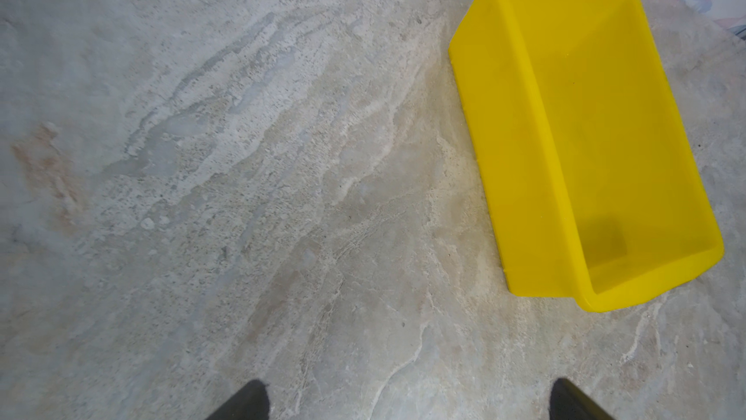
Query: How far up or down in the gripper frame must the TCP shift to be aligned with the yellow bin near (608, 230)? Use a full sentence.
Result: For the arm to point straight at the yellow bin near (608, 230), its up/down shift in the gripper frame is 4.5 centimetres down.
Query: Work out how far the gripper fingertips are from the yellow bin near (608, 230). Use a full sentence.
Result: The yellow bin lies roughly 28.2 centimetres from the fingertips.
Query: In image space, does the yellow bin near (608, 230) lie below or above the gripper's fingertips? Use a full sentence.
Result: The yellow bin near (608, 230) appears above the gripper's fingertips in the image.
